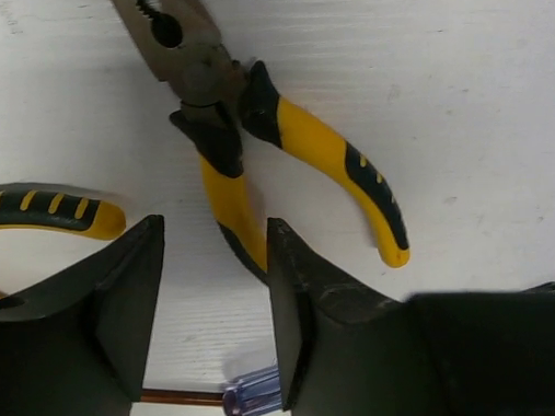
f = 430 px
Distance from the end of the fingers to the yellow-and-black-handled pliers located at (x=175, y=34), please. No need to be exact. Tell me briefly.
Roughly 0.07 metres.

